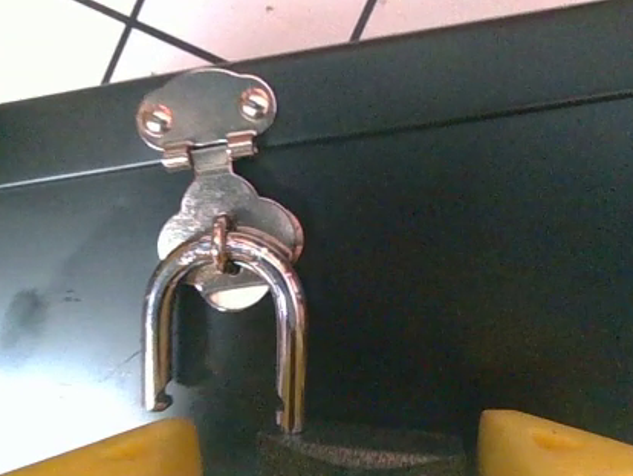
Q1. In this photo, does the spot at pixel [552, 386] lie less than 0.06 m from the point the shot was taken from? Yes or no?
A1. no

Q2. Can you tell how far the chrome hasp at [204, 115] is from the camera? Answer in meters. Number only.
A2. 0.096

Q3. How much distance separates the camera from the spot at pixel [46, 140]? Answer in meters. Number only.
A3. 0.101

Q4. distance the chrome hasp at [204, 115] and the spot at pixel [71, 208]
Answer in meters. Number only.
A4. 0.030

